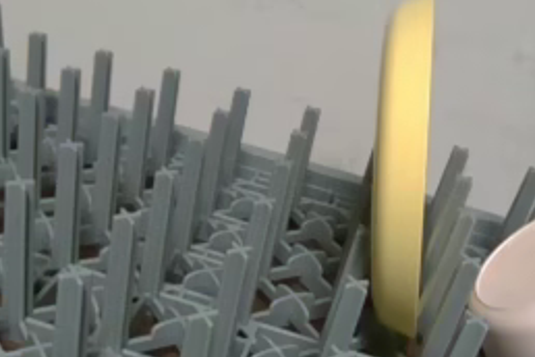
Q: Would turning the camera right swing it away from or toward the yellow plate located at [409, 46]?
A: toward
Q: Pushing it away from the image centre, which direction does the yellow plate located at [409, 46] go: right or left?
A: right
